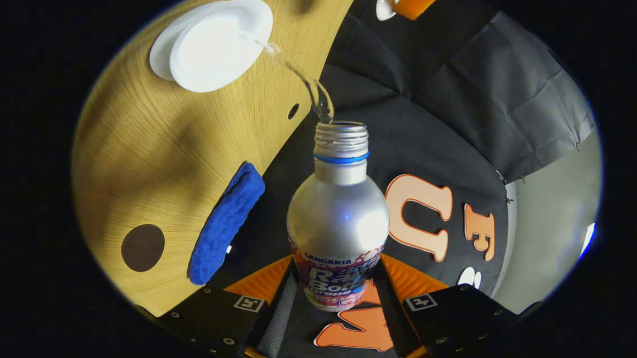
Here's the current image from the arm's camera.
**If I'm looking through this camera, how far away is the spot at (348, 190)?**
~81 millimetres.

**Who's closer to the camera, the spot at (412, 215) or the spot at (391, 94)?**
The spot at (412, 215).

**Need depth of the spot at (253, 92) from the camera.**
~238 millimetres.

